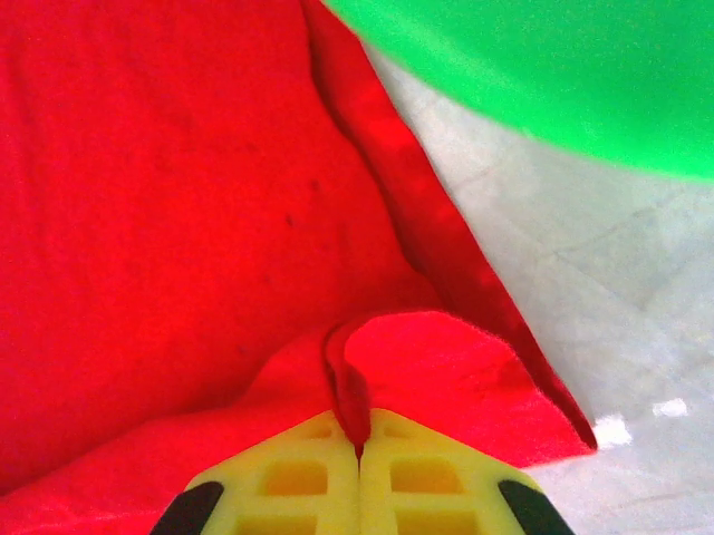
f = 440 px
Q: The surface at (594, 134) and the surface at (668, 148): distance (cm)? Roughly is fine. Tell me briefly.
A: My estimate is 2 cm.
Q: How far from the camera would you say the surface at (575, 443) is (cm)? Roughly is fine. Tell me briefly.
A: Around 14 cm.
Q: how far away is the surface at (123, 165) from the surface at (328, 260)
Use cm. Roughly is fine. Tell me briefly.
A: Best guess: 11 cm.
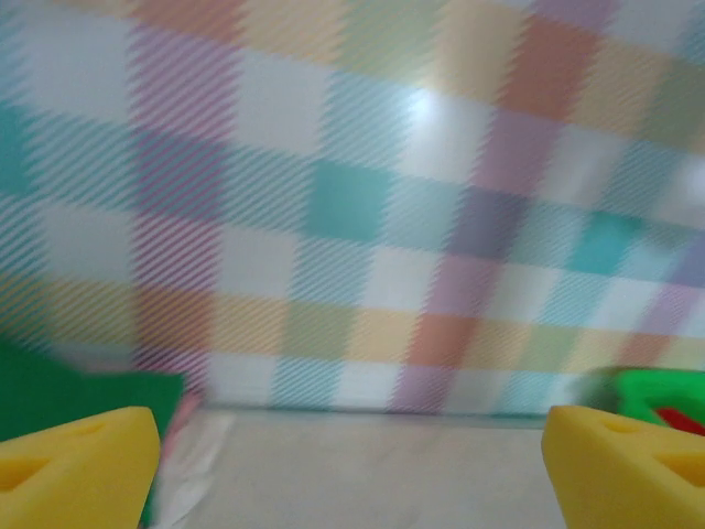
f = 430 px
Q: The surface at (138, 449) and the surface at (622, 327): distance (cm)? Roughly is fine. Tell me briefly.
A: My estimate is 72 cm.
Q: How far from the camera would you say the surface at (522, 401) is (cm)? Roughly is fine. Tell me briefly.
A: Around 69 cm.
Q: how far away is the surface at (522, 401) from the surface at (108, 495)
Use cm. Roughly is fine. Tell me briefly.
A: Best guess: 71 cm.
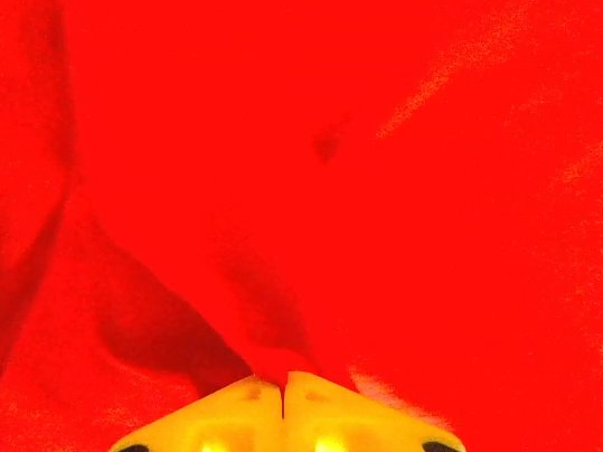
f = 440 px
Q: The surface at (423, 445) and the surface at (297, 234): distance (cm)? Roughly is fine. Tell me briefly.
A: My estimate is 6 cm.
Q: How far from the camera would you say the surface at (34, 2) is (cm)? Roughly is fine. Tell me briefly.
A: Around 9 cm.
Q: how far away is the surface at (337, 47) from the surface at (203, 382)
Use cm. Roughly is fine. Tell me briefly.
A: Best guess: 9 cm.
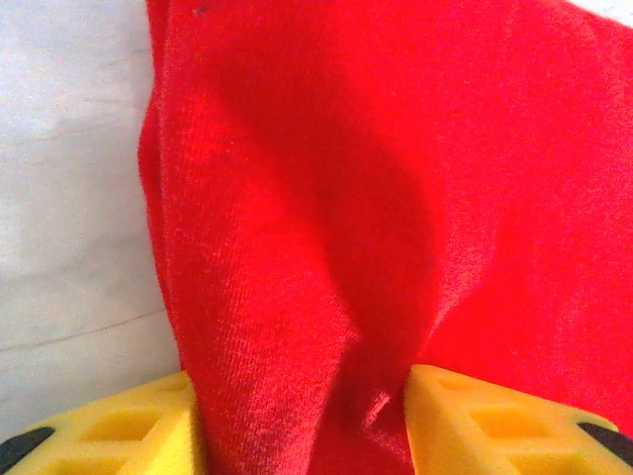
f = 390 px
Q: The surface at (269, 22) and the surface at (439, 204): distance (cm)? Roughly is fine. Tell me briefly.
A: My estimate is 6 cm.
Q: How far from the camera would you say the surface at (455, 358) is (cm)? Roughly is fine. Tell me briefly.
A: Around 11 cm.
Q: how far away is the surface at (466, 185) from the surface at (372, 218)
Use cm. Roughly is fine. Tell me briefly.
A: Best guess: 4 cm.
